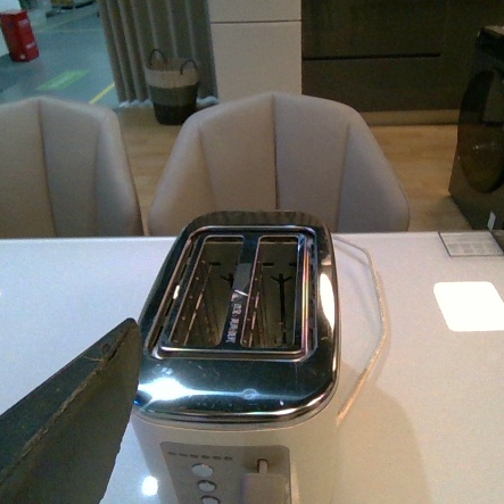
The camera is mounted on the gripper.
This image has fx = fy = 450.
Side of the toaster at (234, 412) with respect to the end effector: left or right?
left
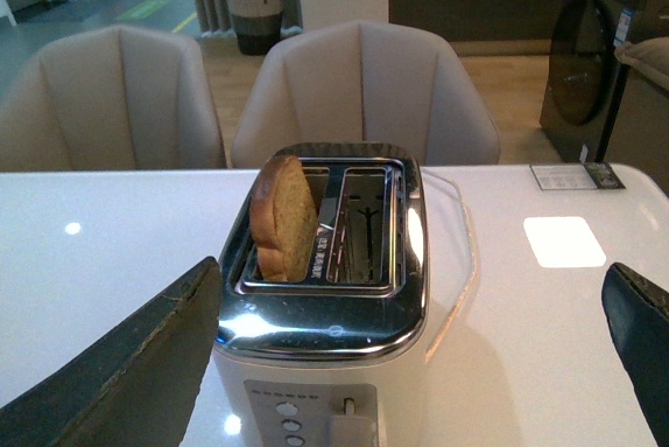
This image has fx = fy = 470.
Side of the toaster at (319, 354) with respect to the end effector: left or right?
left
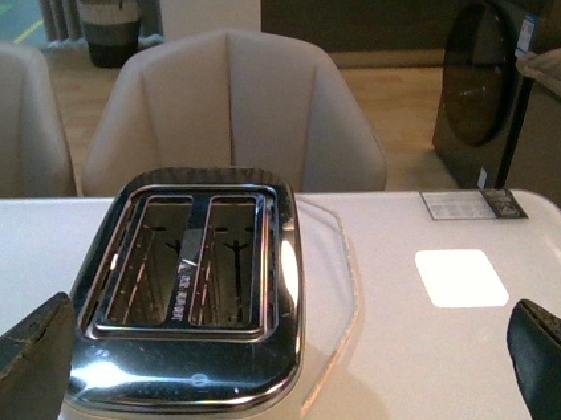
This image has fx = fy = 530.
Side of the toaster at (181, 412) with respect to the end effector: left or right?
left
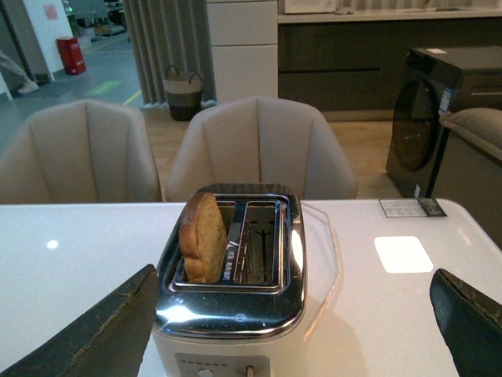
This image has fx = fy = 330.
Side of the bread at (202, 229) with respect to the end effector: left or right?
left
